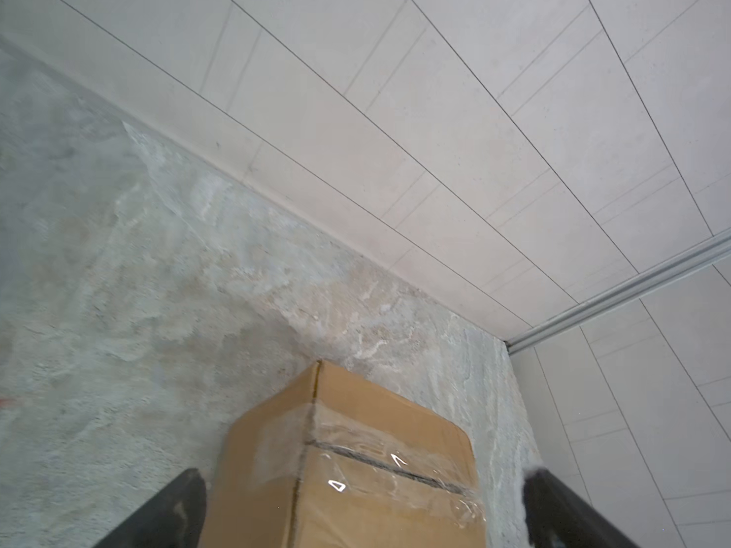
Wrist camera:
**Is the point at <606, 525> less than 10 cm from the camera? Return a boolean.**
True

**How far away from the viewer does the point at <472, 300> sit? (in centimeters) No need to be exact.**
Somewhere near 82 cm.

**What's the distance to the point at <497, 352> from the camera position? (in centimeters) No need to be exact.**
The camera is 83 cm from the point at <497, 352>.

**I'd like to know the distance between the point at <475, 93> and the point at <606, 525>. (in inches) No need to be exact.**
Roughly 20 in.

